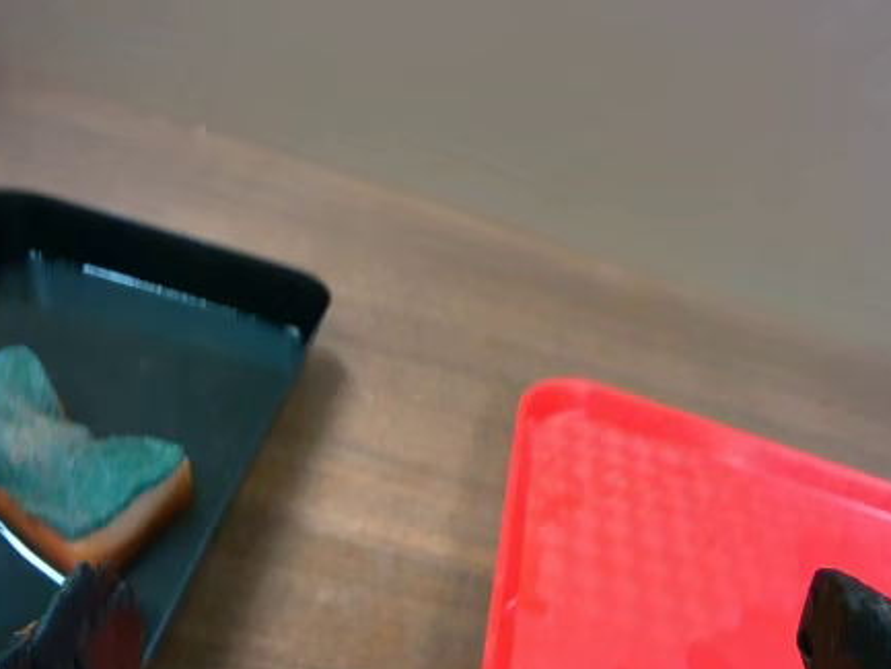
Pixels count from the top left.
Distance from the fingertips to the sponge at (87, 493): eighteen centimetres.
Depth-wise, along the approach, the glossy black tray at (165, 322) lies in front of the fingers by twenty-five centimetres.
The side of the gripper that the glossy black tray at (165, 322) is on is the left.
